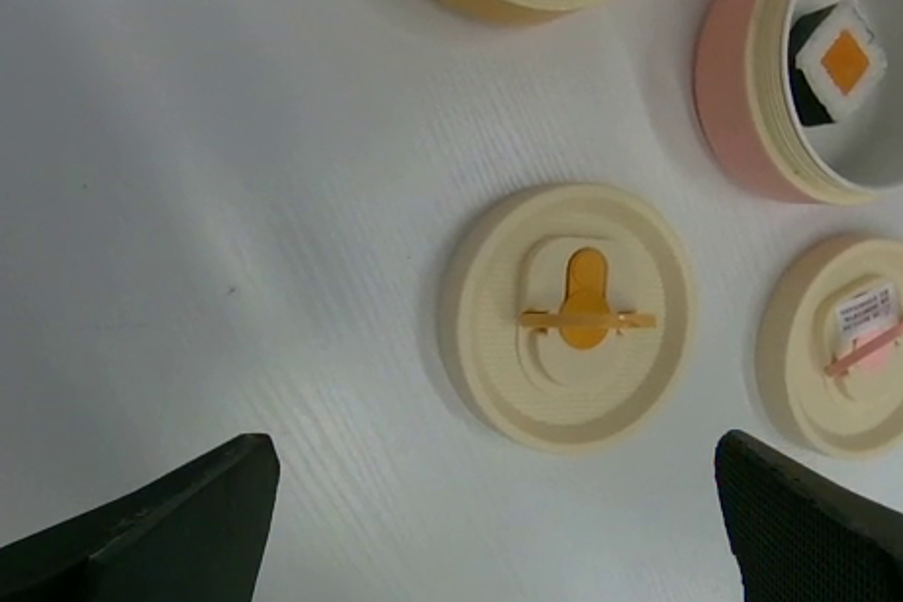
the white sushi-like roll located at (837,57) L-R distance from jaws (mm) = right by 149
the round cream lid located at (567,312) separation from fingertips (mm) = 158
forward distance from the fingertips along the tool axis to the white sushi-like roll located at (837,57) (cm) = 22.9
